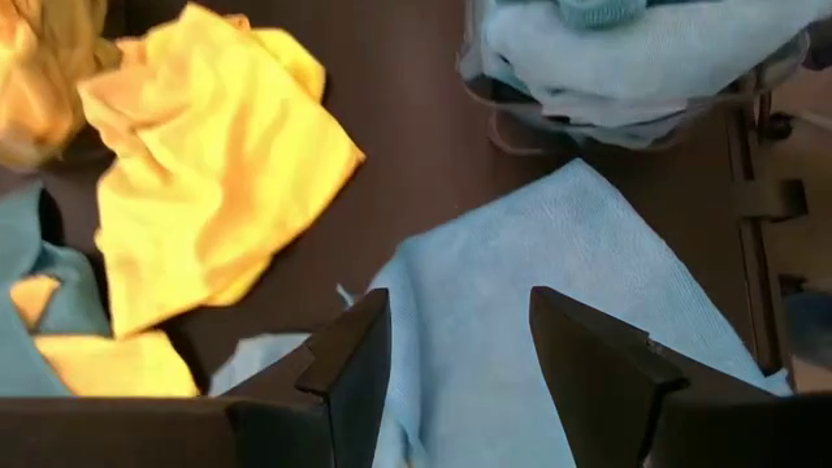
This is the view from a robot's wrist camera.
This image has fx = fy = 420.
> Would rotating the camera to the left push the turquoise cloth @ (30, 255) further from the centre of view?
No
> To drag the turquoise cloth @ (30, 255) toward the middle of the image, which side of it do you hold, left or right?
Right
